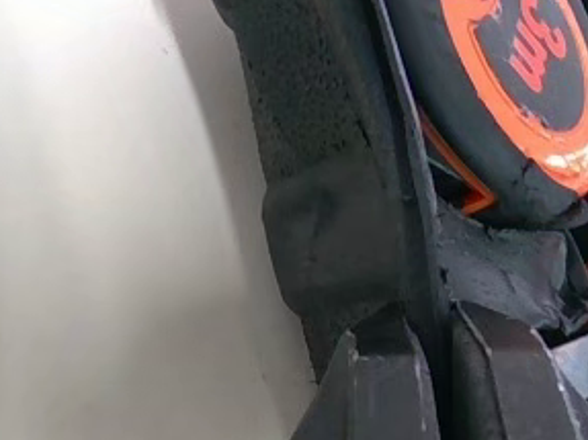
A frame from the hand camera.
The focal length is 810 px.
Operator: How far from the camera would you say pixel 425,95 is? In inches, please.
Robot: 4.2 in
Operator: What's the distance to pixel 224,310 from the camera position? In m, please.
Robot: 0.120 m
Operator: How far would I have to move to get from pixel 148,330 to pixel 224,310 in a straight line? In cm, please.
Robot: 1.3 cm
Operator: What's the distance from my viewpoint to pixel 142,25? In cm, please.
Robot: 13.0 cm
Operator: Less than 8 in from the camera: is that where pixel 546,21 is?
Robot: yes
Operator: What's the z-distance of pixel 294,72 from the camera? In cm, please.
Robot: 11.3 cm
